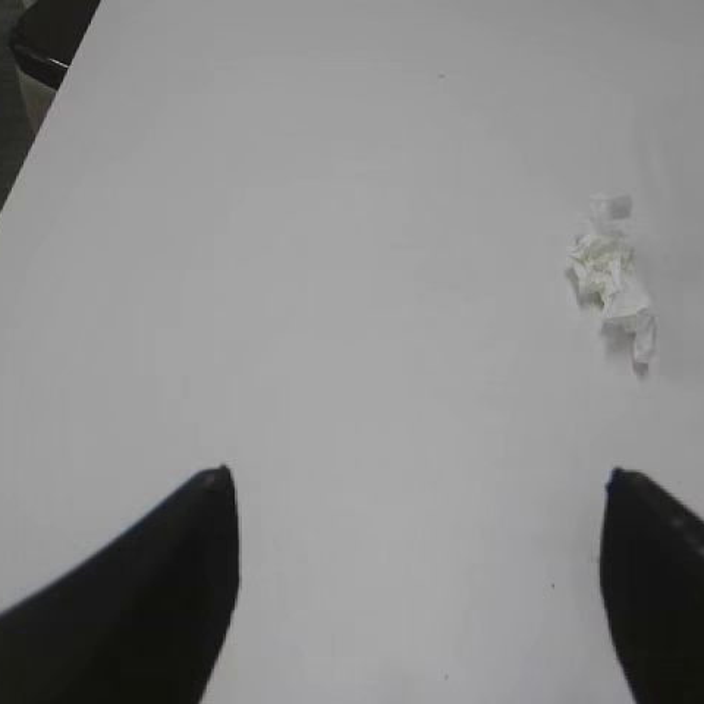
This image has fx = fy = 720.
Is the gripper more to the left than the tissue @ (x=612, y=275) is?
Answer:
Yes.
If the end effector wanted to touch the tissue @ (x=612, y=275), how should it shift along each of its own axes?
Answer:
10.7 cm to the right, 3.5 cm down, 27.3 cm forward.
